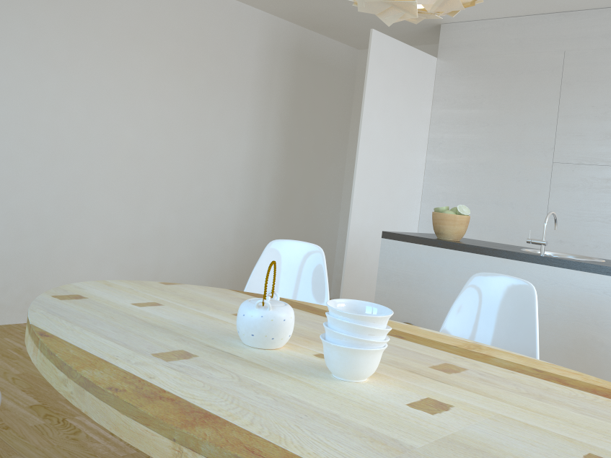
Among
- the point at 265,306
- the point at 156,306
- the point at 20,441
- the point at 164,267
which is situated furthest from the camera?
the point at 164,267

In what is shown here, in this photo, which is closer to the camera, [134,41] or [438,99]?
[134,41]

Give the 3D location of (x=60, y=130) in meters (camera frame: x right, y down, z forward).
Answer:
(-1.71, -0.69, 4.44)

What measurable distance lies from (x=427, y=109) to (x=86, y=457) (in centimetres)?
392

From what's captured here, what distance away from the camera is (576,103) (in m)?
4.65

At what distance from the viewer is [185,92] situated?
517 cm

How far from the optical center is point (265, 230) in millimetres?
6070

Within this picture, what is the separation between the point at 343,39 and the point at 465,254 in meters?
3.77

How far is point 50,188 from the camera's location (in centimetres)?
445

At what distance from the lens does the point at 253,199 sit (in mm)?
5900

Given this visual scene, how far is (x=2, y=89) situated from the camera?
162 inches

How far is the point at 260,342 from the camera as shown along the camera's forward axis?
5.21 feet

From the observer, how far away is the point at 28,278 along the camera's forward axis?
4.43 meters

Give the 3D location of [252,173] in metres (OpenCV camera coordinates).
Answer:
(-0.49, -0.51, 5.84)

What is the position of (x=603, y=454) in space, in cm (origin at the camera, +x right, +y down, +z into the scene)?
(52, 40, 115)

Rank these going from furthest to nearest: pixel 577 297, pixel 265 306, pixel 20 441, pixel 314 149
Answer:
pixel 314 149, pixel 577 297, pixel 20 441, pixel 265 306

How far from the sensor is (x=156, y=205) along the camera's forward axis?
5.12 metres

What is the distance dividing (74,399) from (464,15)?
4.69m

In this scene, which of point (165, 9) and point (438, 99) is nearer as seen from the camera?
point (165, 9)

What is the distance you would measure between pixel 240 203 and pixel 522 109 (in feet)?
8.36

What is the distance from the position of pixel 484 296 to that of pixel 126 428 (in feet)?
5.33

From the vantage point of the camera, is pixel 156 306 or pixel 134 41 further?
pixel 134 41

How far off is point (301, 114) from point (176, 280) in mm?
2050
